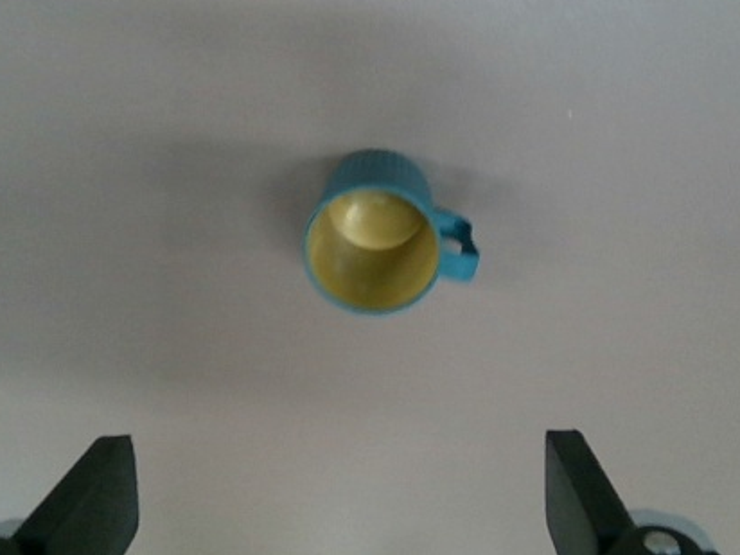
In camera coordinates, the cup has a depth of 19.5 in.
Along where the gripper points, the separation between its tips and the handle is 9.9 in.
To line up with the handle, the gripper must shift right.
